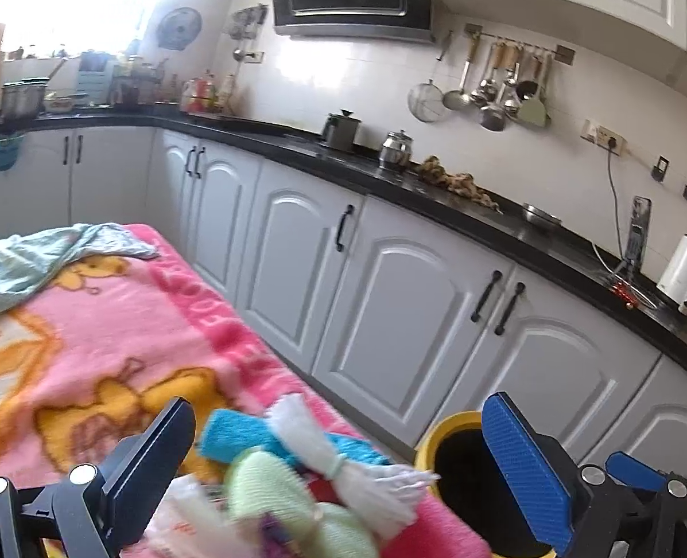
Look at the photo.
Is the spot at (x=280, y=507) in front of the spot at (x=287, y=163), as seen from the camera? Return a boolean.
True

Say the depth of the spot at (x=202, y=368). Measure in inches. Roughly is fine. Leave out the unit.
14

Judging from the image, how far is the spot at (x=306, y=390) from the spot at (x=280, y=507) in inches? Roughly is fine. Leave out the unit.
8

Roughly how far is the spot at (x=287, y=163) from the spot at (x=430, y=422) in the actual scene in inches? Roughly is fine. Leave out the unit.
33

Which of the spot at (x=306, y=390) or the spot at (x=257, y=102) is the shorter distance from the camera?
spot at (x=306, y=390)

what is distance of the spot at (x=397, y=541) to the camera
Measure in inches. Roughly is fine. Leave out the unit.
9

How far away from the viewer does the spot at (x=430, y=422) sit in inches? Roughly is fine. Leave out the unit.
34

